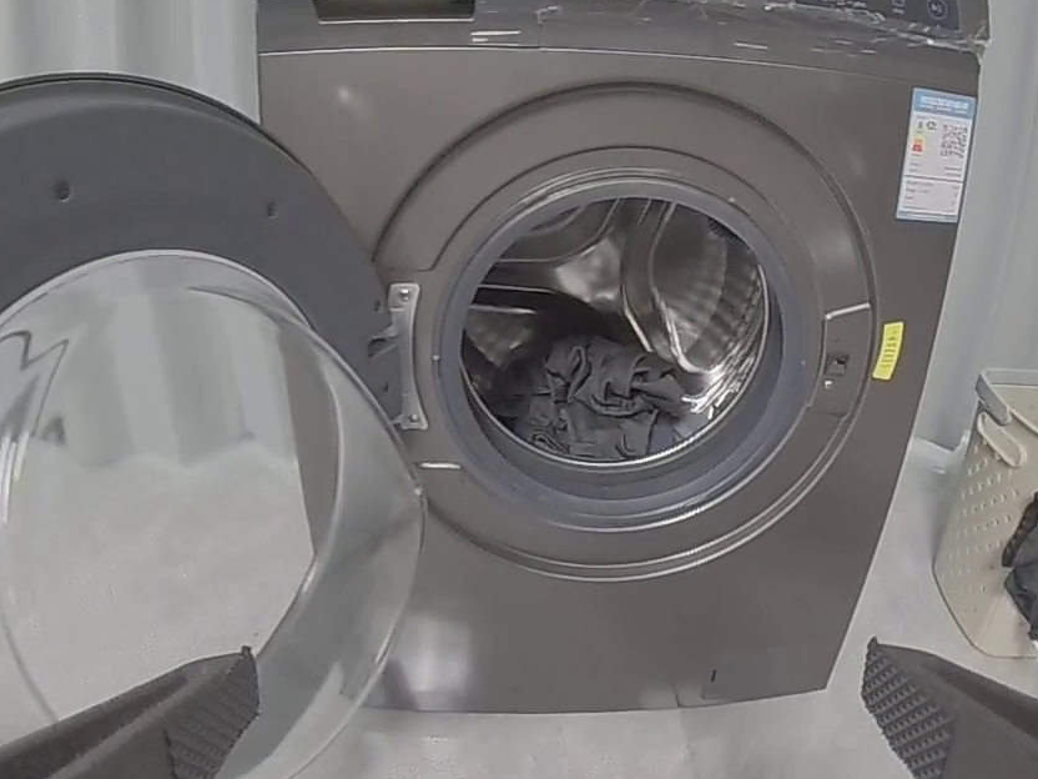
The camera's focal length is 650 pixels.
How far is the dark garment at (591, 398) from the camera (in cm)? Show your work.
True span ≈ 21.5 cm
Edges: (506, 370), (673, 426)
Apparent span = sqrt((673 - 506)^2 + (426 - 370)^2) = 176 px
Depth = focal length * true span / apparent span = 650 * 21.5 / 176 = 79.4 cm
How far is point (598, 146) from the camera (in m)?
0.494
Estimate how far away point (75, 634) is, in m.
0.272
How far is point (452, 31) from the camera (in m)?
0.449
